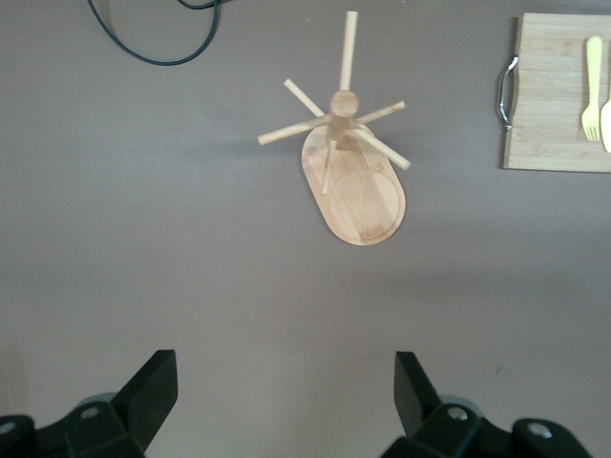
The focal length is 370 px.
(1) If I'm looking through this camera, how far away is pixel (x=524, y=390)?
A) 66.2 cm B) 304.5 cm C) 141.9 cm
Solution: A
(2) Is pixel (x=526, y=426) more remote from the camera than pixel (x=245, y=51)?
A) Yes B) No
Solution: B
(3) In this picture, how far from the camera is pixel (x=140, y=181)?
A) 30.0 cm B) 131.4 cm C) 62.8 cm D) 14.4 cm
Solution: C
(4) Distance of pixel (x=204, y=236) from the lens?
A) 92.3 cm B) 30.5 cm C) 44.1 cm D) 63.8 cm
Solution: D
